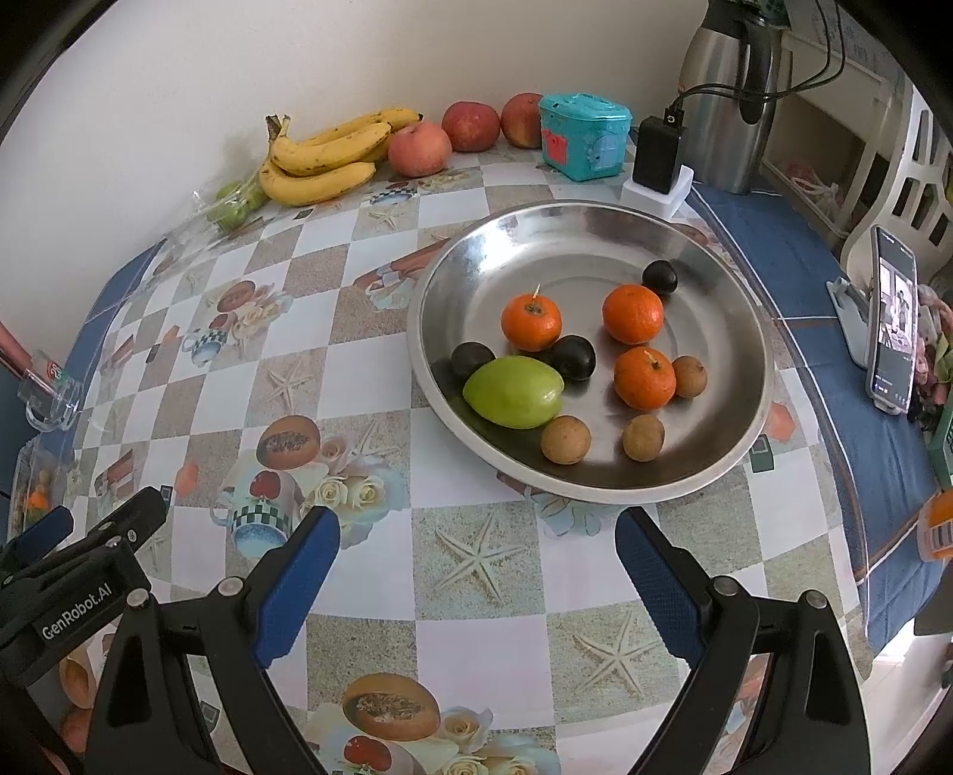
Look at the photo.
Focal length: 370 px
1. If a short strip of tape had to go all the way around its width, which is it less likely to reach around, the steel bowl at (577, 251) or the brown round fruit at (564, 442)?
the steel bowl
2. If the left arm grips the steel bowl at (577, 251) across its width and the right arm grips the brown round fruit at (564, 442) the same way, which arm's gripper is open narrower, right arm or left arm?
right arm
